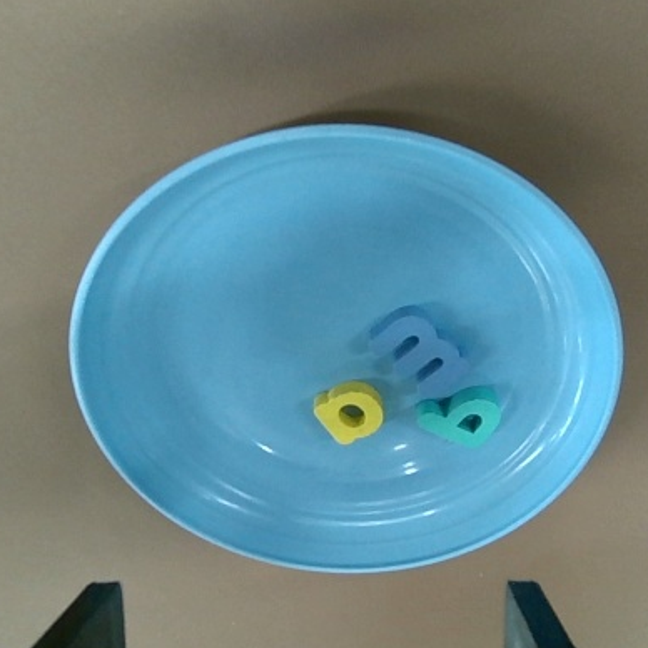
<question>What 3D move, in the hand's own frame, puts the fingertips on the blue plate at (x=236, y=289) (cm)?</question>
<answer>left by 3.3 / up by 7.8 / forward by 7.5</answer>
